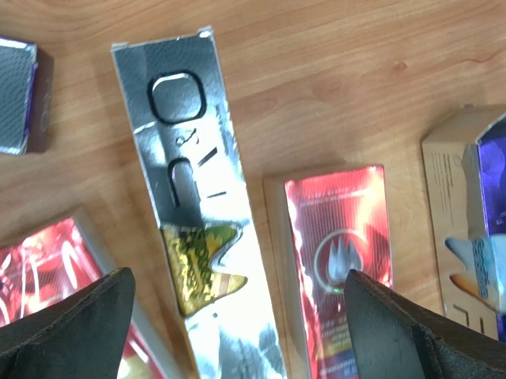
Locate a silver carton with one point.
x=191, y=167
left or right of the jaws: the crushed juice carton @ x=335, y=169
crushed juice carton not found
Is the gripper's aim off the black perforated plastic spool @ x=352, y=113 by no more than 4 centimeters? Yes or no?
no black perforated plastic spool visible
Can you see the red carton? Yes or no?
yes
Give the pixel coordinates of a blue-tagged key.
not in the image
